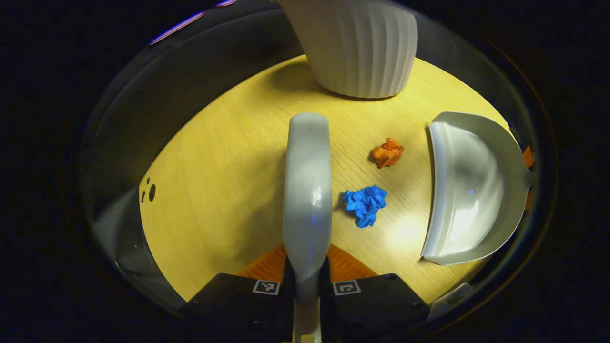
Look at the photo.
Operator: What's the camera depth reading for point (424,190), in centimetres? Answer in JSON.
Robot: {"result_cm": 12.9}
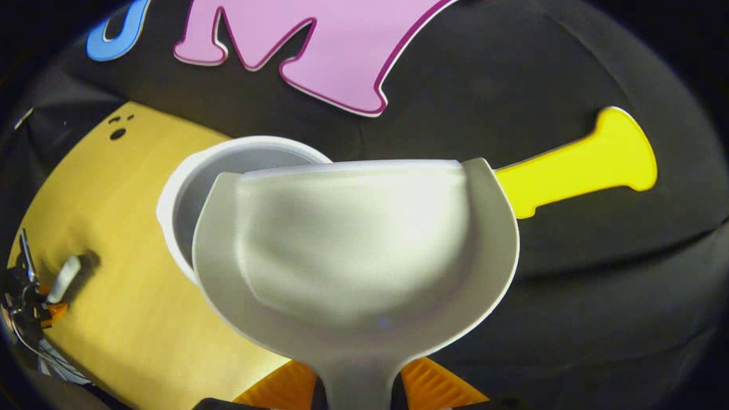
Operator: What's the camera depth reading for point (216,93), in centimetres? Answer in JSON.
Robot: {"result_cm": 33.8}
